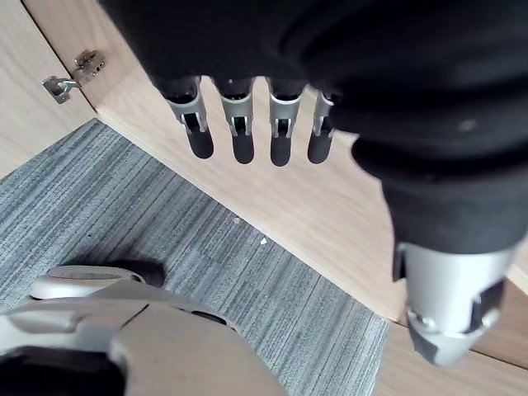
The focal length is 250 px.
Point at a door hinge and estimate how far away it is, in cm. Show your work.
Location: (91, 61)
Endpoints: (50, 93), (102, 56)
Apparent size = sqrt((102 - 50)**2 + (93 - 56)**2) = 64 px
True size ~ 9.7 cm
Distance from the camera = focal length * true size / apparent size = 250 * 9.7 / 64 = 37.9 cm
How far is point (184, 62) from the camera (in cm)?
6.8
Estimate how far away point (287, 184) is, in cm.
57.6
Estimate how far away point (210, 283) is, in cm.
55.5
